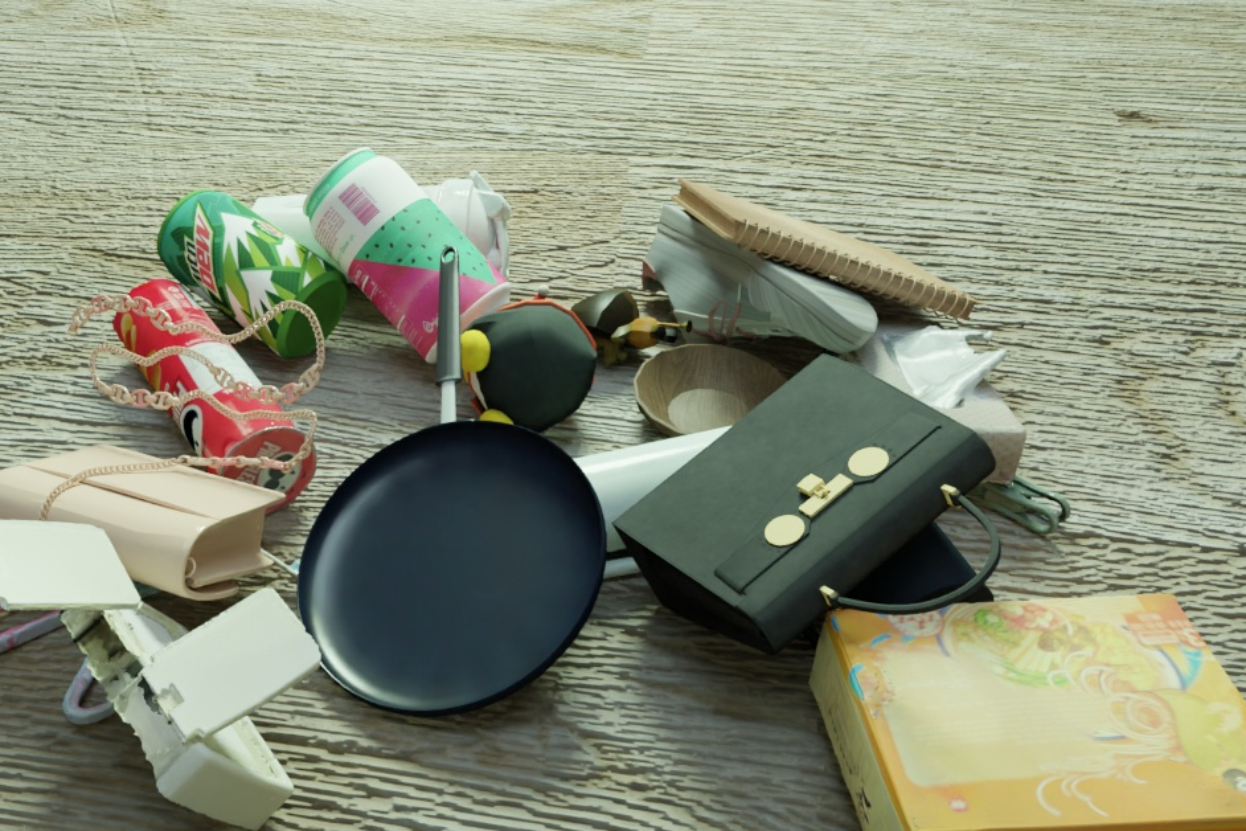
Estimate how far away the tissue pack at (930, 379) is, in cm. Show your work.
Edge pixels: (876, 329), (1022, 455)
Actual size across the line of sight ≈ 13.8 cm
Apparent size = sqrt((1022 - 876)^2 + (455 - 329)^2) = 193 px
Focal length ≈ 1210 px
Distance from the camera = focal length * actual size / apparent size = 1210 * 13.8 / 193 = 86.5 cm
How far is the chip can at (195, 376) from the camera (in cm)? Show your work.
Edge pixels: (128, 291), (299, 495)
Actual size across the line of sight ≈ 19.7 cm
Apparent size = sqrt((299 - 128)^2 + (495 - 291)^2) = 266 px
Distance from the camera = focal length * actual size / apparent size = 1210 * 19.7 / 266 = 89.6 cm
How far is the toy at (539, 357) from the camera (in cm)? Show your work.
Edge pixels: (538, 297), (538, 432)
Actual size across the line of sight ≈ 10.1 cm
Apparent size = 432 - 297 = 135 px
Distance from the camera = focal length * actual size / apparent size = 1210 * 10.1 / 135 = 90.5 cm
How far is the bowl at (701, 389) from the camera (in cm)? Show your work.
Edge pixels: (637, 405), (786, 377)
Actual size across the line of sight ≈ 11.2 cm
Apparent size = sqrt((786 - 637)^2 + (405 - 377)^2) = 152 px
Distance from the camera = focal length * actual size / apparent size = 1210 * 11.2 / 152 = 89.2 cm
